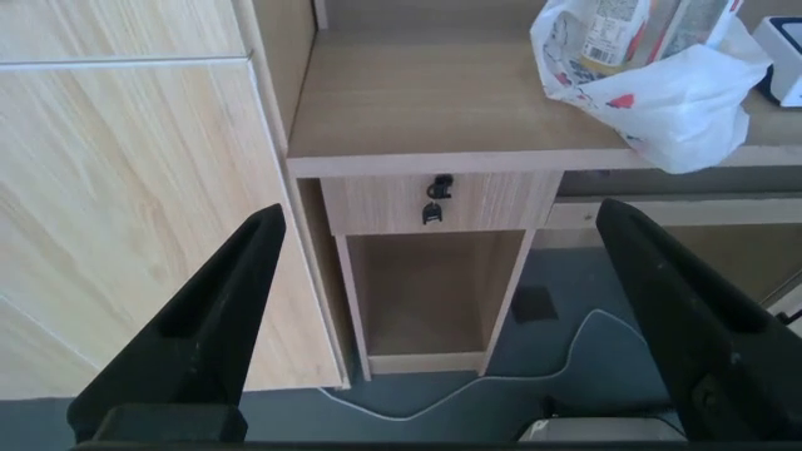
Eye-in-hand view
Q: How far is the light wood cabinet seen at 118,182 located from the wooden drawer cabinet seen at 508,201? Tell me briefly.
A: Approximately 45.7 cm.
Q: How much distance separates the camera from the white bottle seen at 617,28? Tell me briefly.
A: About 51.9 cm from the camera.
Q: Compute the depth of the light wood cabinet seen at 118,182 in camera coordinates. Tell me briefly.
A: 45.7 cm from the camera.
